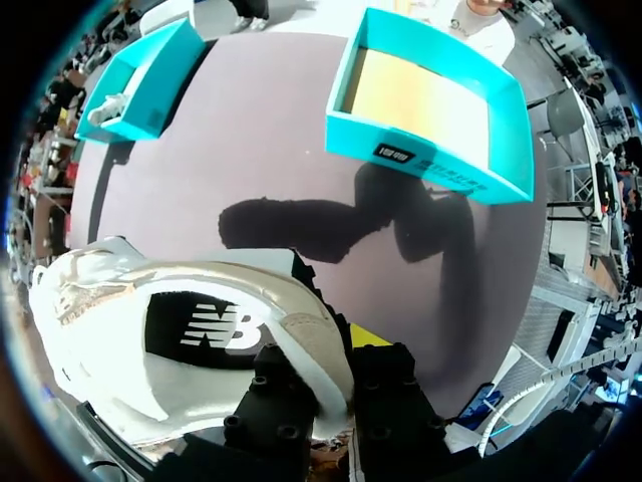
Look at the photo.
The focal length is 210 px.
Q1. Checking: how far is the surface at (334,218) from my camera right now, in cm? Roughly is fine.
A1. Around 37 cm.

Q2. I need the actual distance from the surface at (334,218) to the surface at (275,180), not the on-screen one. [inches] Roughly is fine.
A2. Roughly 5 in.

